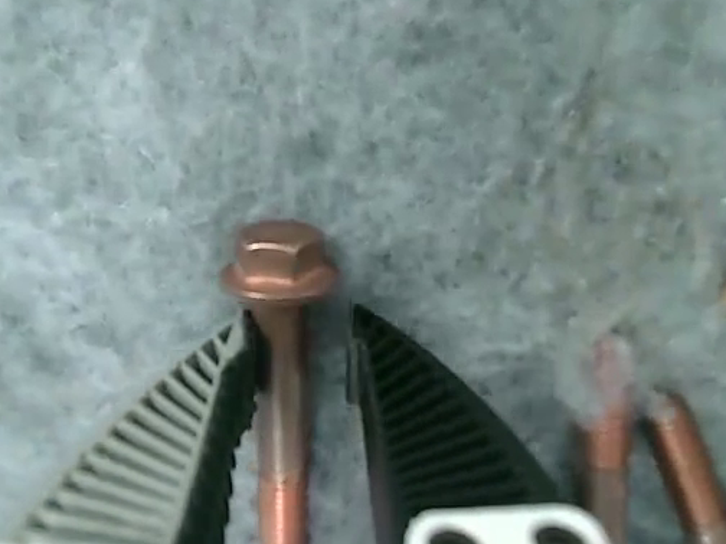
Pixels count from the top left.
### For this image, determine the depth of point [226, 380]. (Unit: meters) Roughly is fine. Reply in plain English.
Measured from the camera, point [226, 380] is 0.10 m away.

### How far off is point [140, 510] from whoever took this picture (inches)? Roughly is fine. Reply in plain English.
From the viewpoint of this photo, point [140, 510] is 3 in away.

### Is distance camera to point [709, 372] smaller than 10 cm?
No.

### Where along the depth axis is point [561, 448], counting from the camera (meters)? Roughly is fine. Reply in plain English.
In this image, the depth of point [561, 448] is roughly 0.14 m.

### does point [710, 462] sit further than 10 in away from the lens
No.

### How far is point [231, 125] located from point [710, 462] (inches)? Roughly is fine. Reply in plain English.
Straight-line distance, point [231, 125] to point [710, 462]: 5 in.

